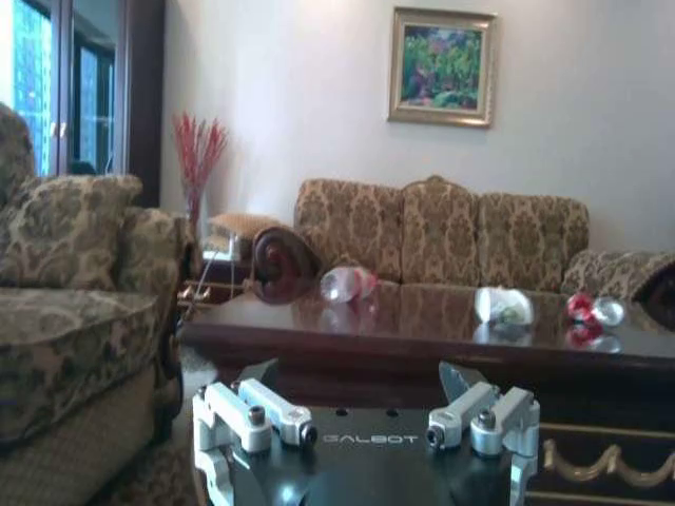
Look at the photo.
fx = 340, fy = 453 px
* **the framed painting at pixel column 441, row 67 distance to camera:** 268.4 cm.
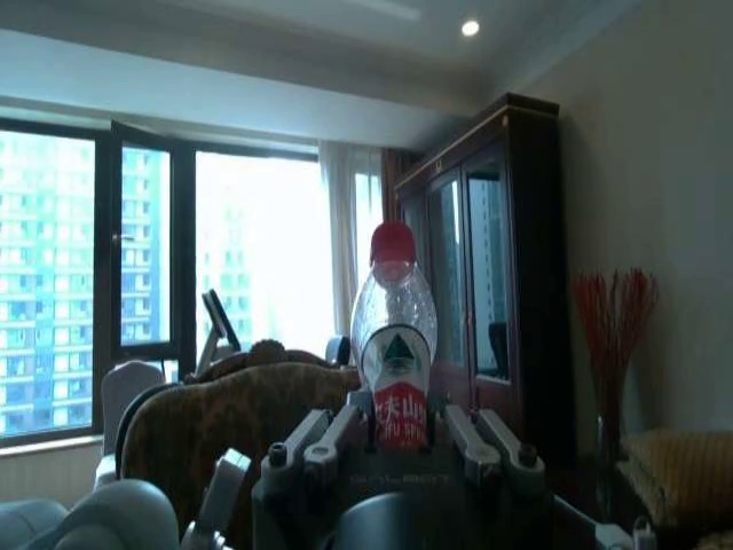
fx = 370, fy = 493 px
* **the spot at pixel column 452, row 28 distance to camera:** 244.2 cm.
